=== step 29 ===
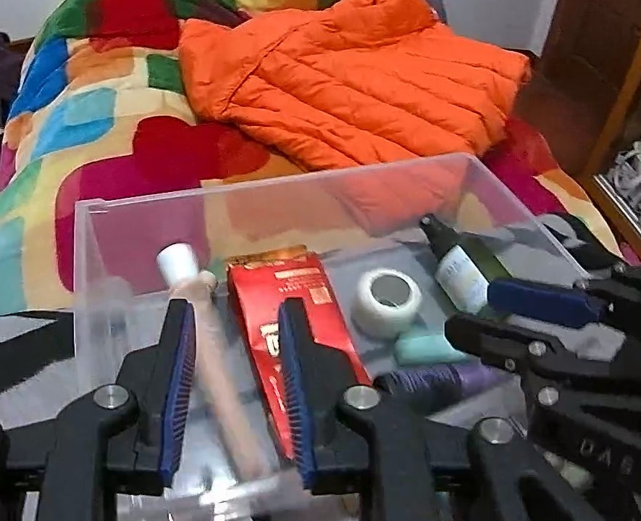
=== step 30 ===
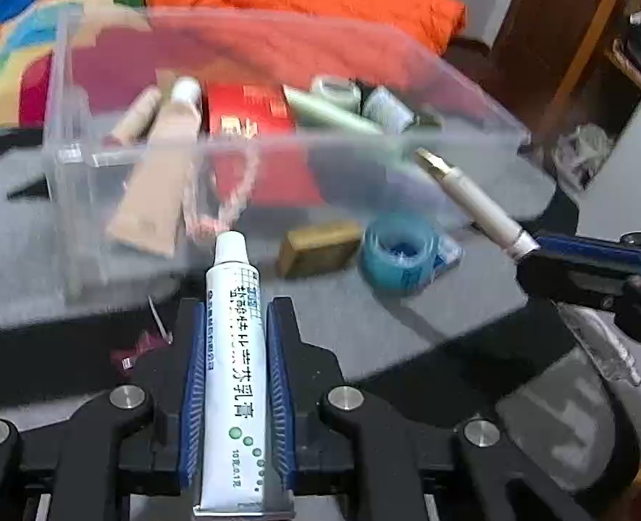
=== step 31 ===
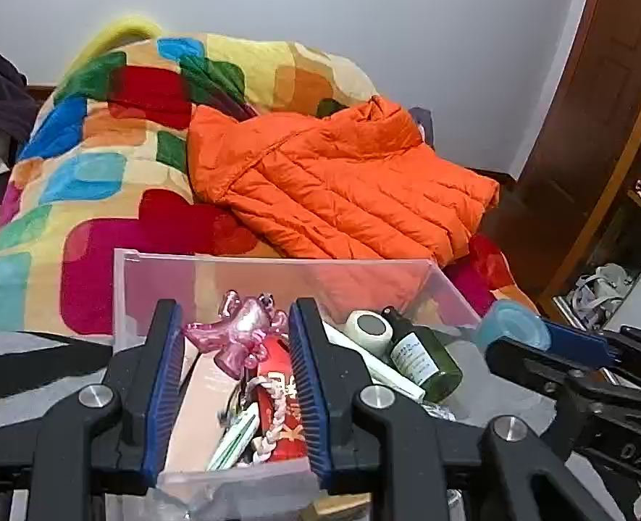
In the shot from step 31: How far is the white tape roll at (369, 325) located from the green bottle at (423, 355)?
2.2 inches.
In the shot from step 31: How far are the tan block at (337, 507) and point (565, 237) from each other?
92.2 inches.
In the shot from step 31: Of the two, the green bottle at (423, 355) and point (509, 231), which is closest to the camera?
The green bottle at (423, 355).
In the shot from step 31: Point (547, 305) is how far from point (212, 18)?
66.9 inches.
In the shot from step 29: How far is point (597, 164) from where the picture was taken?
53.6 inches.
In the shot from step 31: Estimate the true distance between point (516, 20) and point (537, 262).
47.1 inches.
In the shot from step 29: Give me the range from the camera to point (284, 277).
10.1 inches.
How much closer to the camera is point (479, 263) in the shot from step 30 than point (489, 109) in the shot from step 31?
75.4 inches.
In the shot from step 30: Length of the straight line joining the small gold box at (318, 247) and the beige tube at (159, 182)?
3.3 inches.
